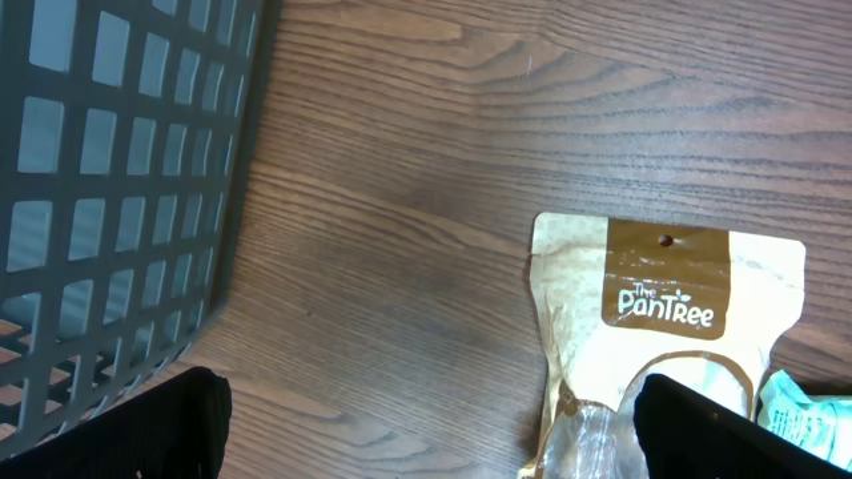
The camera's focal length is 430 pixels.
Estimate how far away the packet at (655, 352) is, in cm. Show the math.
Actual size ≈ 13.2 cm
Endpoints: (543, 346), (769, 359)
Size in the image = √((769 − 543)² + (359 − 346)²) = 226 px
Distance = focal length × actual size / size in the image = 430 × 13.2 / 226 = 25.1 cm
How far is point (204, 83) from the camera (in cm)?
22.3
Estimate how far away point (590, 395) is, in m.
0.249
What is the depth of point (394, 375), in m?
0.312
